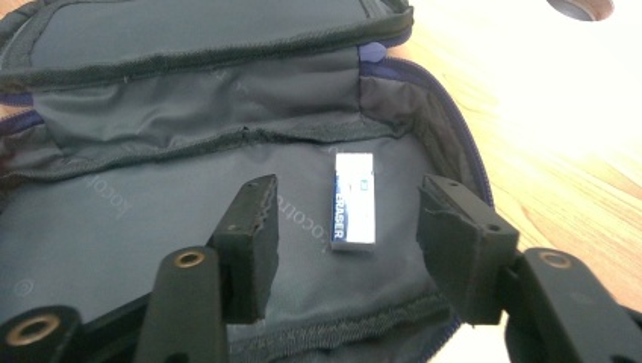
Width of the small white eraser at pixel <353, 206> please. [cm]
approx. 1.7 cm
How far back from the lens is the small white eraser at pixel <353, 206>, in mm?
approx. 139 mm
